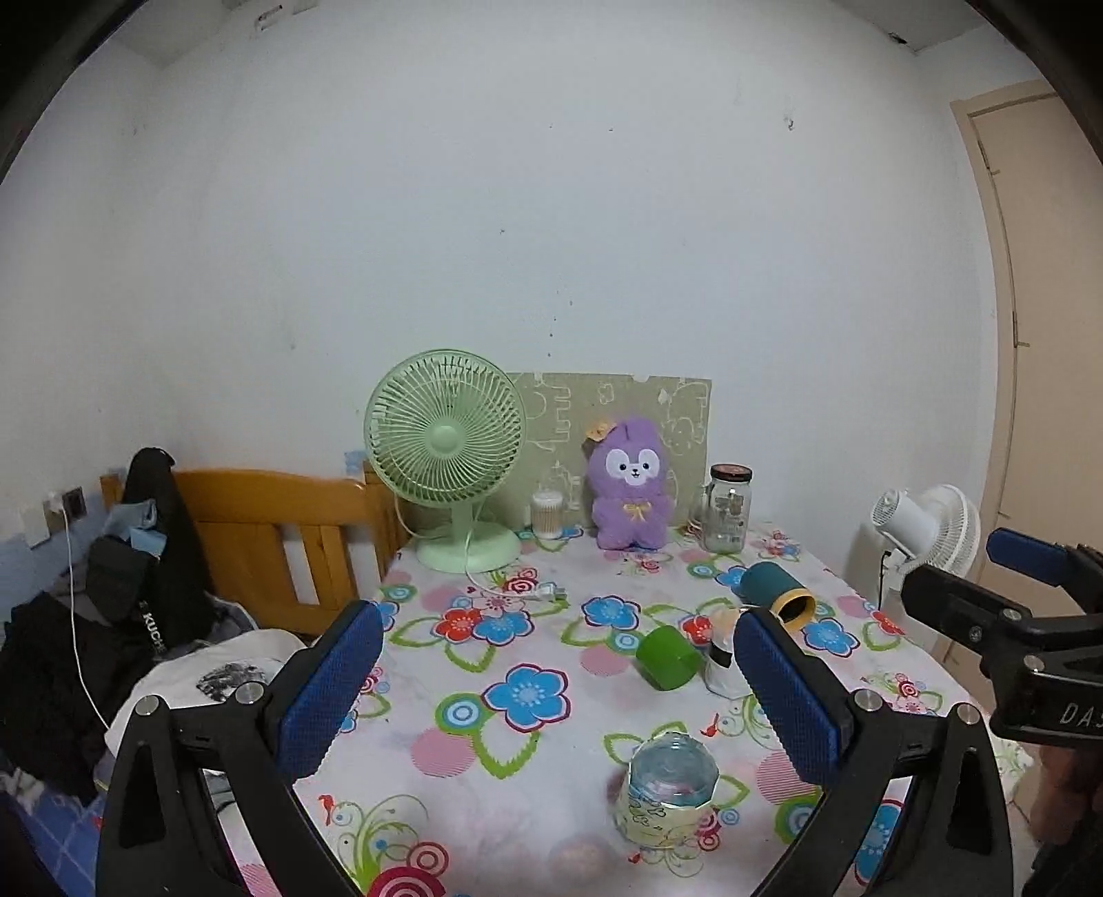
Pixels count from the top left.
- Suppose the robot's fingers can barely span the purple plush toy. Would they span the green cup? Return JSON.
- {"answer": "yes"}
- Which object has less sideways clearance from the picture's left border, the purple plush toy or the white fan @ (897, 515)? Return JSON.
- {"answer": "the purple plush toy"}
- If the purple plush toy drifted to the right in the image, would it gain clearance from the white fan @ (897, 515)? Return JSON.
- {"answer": "no"}
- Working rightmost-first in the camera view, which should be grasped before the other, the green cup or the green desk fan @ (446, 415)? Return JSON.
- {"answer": "the green cup"}
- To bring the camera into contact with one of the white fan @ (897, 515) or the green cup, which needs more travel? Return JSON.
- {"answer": "the white fan"}
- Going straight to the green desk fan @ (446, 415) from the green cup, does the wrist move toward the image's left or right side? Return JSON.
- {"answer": "left"}
